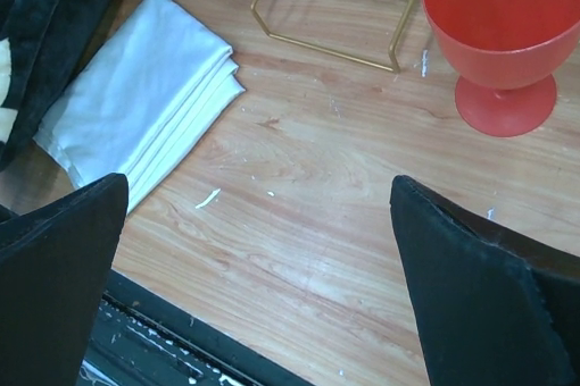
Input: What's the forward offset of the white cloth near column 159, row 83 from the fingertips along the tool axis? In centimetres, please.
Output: Approximately 28.5 cm
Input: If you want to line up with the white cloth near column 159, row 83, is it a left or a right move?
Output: Left
